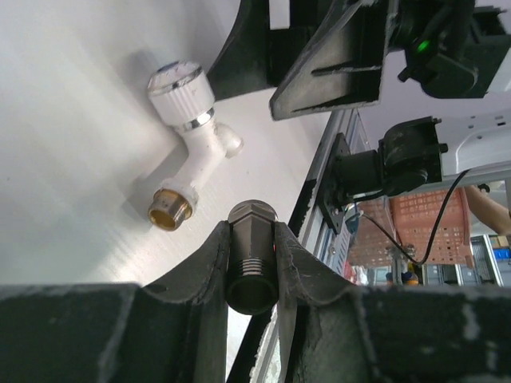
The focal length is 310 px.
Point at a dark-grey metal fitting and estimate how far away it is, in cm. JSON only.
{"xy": [252, 283], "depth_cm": 11.3}
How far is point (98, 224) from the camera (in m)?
0.159
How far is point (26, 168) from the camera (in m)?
0.136
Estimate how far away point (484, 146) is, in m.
0.367
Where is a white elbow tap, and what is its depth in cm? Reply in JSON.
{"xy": [180, 92], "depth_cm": 18.4}
